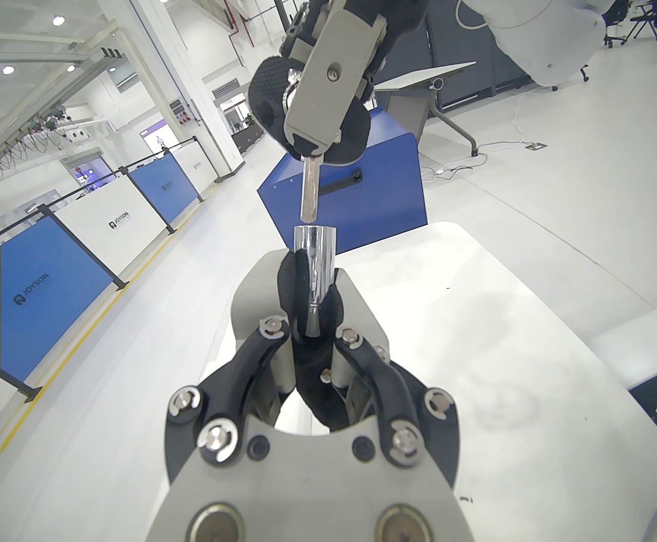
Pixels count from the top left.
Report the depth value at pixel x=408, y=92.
Roughly 88.1 inches.
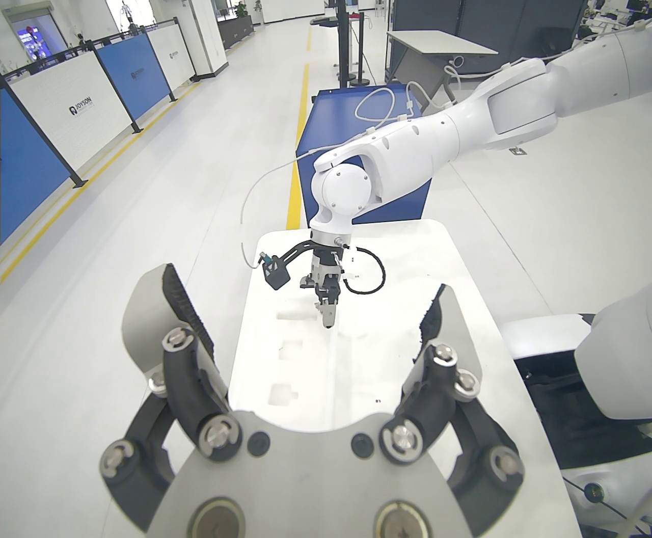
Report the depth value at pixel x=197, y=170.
Roughly 97.7 inches.
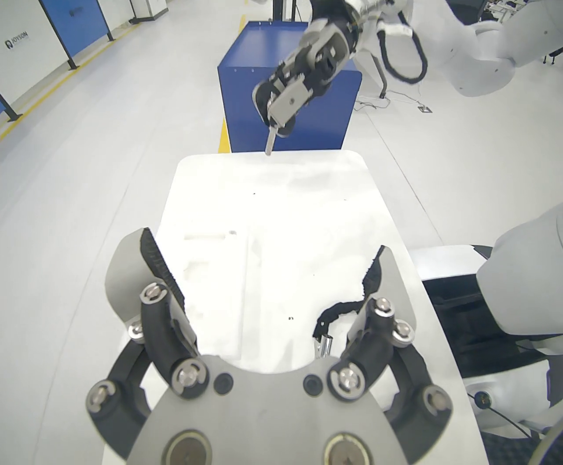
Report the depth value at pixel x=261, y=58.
Roughly 24.8 inches.
